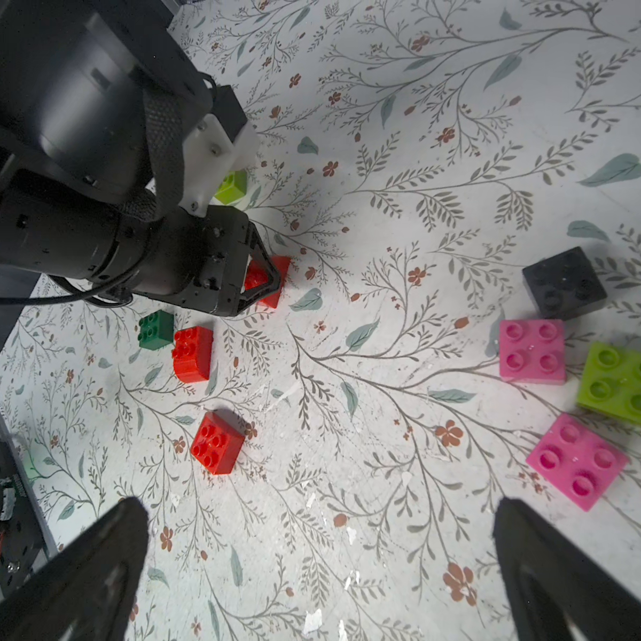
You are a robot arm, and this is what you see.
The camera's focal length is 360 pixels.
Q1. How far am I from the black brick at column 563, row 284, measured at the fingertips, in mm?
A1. About 185 millimetres.

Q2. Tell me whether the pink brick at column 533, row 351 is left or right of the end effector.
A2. Right for the pink brick at column 533, row 351.

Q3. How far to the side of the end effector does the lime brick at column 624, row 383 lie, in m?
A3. Should be 0.15 metres right.

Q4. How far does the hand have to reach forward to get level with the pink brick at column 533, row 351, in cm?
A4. 11 centimetres in the pointing direction.

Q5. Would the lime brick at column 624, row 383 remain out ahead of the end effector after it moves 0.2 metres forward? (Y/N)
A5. N

